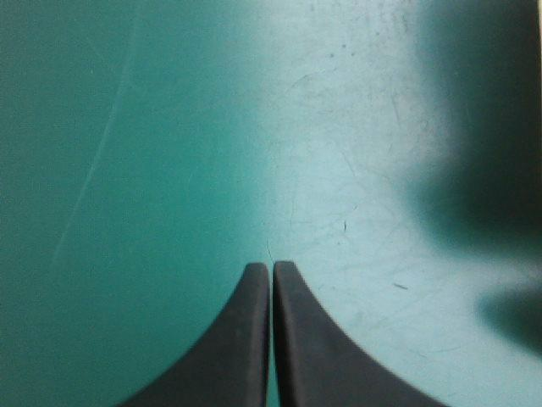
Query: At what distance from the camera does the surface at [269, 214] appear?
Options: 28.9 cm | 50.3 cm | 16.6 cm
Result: 28.9 cm
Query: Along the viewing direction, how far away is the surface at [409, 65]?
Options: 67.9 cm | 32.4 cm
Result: 32.4 cm
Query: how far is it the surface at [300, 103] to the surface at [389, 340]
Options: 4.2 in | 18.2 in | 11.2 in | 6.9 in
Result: 6.9 in
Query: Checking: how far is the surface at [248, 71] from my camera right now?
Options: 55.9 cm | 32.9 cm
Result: 32.9 cm
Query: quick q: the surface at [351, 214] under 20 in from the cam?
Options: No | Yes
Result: Yes
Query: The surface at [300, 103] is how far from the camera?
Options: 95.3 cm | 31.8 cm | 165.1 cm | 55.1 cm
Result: 31.8 cm
